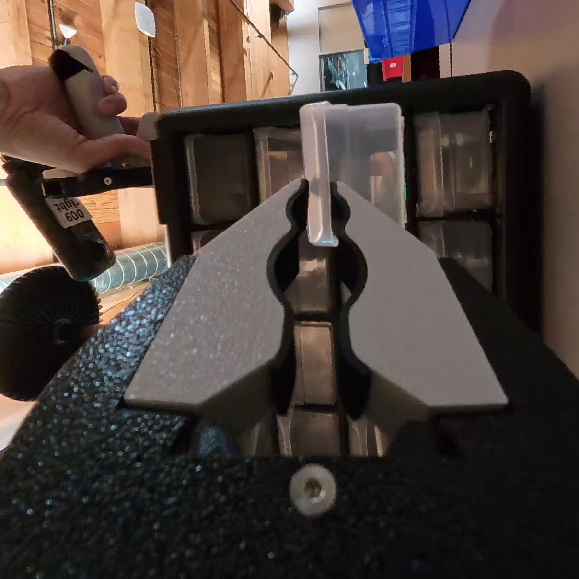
**Question:** Is point (560,223) farther from the camera than point (92,512), or is it the other way around?
**Answer:** Point (560,223)

**Question:** Range to point (492,315), in inches?
**Answer:** 3.2in

**Question:** Please report the distance between the lens and point (541,306). Give it in inches.
**Answer:** 7.7in

**Question:** Which of these is closer to the viewer: point (107,151) or point (560,166)?
**Answer:** Point (560,166)

